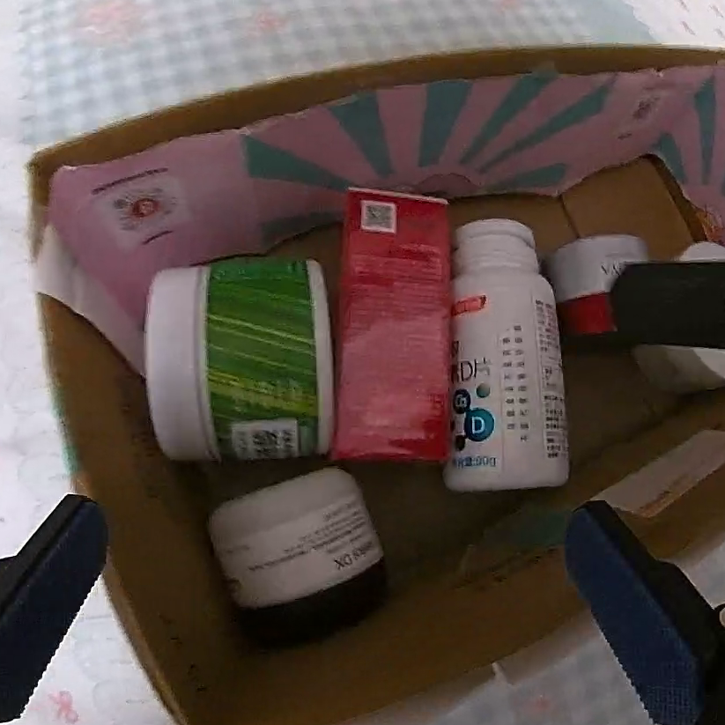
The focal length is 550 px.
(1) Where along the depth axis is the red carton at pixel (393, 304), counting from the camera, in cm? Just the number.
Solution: 18.8
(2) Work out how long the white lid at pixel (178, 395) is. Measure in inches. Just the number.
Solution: 2.5
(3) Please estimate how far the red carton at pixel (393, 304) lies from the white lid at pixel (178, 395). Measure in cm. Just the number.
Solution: 7.9
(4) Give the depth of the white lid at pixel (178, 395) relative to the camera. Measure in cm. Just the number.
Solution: 16.5
